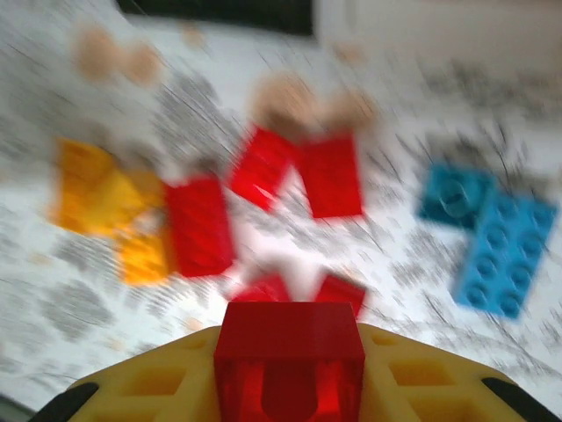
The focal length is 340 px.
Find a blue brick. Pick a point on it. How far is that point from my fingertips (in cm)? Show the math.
Where the fingertips would meet: pixel (287, 341), depth ≈ 9.3 cm
Blue brick: pixel (494, 280), depth ≈ 17.4 cm
Forward = object depth − fingertip depth = 17.4 − 9.3 = 8.1 cm
Right of the fingertips ≈ 10.7 cm
Down from the fingertips ≈ 0.0 cm
Distance = √(forward² + right² + down²) = √(8.1² + 10.7² + 0.0²) = 13.4 cm
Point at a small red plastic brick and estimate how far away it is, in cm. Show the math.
Location: (290, 360)
Opposite edges: (214, 362), (363, 362)
Apparent size = 363 − 214 = 149 px
Real size ≈ 3.1 cm
Depth = focal length × real size ÷ apparent size = 340 × 3.1 ÷ 149 = 7.1 cm
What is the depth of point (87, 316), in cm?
28.2
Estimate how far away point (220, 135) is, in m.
0.226
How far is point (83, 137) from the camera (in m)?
0.257
